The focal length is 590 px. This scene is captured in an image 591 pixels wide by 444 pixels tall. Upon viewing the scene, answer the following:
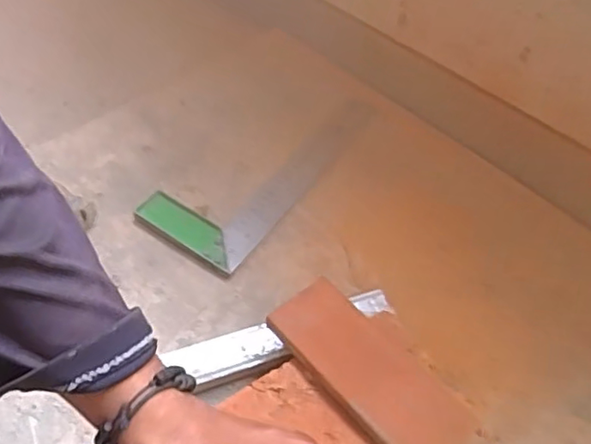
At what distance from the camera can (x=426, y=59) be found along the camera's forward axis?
0.674 m

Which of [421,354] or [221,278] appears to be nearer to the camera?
[421,354]

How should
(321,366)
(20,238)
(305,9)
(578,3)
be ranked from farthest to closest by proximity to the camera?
(305,9) > (578,3) > (321,366) > (20,238)

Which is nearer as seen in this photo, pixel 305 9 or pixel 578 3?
pixel 578 3

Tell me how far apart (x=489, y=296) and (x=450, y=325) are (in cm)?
5.4

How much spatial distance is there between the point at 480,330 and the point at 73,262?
0.396m

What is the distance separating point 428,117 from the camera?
2.324 feet

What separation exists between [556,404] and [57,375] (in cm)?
41.9

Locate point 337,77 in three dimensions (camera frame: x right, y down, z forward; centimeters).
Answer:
(5.4, -18.6, 75.7)

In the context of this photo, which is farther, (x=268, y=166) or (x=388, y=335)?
(x=268, y=166)

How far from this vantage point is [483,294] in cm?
57.7

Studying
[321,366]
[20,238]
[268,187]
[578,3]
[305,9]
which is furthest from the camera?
[305,9]

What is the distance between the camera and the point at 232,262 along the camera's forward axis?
1.907 feet

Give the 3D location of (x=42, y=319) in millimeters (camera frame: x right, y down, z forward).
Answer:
(-115, 44, 263)

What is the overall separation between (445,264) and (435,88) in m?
0.213

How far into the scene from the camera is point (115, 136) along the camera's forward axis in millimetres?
676

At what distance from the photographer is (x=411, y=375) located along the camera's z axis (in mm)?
463

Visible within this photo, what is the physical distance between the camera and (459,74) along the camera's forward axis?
65.3cm

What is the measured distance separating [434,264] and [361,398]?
19.9 cm

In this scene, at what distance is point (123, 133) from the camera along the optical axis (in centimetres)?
67.9

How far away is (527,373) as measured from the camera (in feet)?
1.741

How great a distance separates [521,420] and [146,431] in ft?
1.156

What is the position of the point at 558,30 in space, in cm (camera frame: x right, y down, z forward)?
(24.0, -17.5, 54.8)
